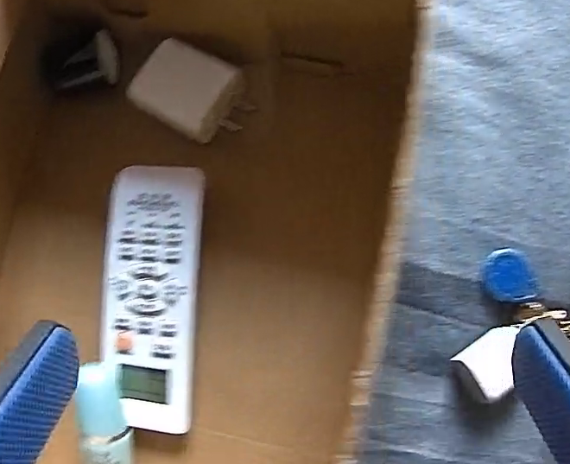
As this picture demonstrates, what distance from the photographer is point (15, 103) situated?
0.872ft

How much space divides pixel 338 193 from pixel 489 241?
0.08 metres

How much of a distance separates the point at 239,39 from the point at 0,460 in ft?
0.80

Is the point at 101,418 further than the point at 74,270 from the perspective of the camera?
No

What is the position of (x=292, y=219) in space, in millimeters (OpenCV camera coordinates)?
(4, -6, 275)

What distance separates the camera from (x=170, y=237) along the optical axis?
0.26 meters

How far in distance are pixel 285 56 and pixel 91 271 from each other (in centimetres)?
16.1

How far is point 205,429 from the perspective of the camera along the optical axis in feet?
0.86

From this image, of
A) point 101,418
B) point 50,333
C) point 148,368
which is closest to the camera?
point 50,333

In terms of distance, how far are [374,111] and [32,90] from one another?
7.77 inches

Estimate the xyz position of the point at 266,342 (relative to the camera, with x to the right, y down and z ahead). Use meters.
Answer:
(-0.009, 0.056, 0.266)

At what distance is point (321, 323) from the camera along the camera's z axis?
265 millimetres

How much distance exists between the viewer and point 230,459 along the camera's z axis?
257 millimetres

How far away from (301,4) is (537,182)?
15.7cm

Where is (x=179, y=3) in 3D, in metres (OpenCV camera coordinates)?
(-0.055, -0.116, 0.250)

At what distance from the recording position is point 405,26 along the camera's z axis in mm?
229

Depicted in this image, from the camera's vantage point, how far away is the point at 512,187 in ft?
0.88

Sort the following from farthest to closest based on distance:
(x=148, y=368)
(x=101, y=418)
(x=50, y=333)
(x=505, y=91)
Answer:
(x=505, y=91)
(x=148, y=368)
(x=101, y=418)
(x=50, y=333)

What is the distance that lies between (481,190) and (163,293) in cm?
17.2

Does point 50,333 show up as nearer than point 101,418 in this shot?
Yes

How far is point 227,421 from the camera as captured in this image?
261 mm

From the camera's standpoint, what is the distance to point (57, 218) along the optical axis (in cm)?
28.8

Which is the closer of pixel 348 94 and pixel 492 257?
pixel 492 257
